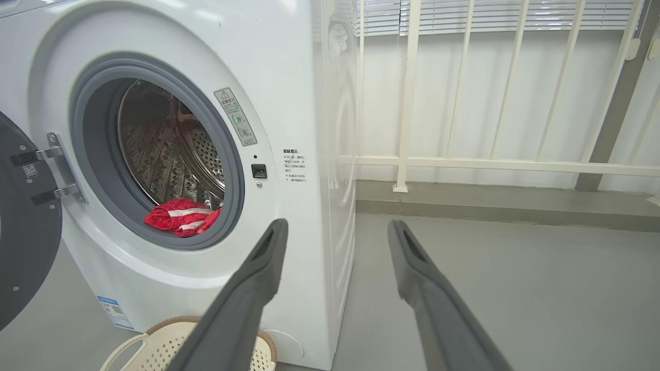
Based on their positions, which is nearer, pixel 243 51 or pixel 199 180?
pixel 243 51

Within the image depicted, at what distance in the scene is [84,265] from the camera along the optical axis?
20.61 inches

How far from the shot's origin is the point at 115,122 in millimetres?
458

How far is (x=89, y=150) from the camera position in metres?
0.428

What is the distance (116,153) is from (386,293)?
0.713m

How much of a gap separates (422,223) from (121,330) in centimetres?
101.0

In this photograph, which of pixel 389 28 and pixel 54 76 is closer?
pixel 54 76

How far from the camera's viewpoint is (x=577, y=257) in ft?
2.502

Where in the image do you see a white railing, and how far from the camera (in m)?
(464, 162), 1.027 m

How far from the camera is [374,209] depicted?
106.3 cm

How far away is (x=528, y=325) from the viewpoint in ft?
1.883

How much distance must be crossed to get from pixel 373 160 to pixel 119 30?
2.979ft

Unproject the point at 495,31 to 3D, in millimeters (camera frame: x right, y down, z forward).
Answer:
(612, -556, 879)

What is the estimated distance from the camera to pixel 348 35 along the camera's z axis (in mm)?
460

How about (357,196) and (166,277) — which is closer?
(166,277)

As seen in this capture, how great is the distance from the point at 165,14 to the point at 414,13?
0.872 m

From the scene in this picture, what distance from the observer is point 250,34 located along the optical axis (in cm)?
28.1

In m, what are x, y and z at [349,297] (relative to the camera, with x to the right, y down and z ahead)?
(0.062, 0.307, 0.683)
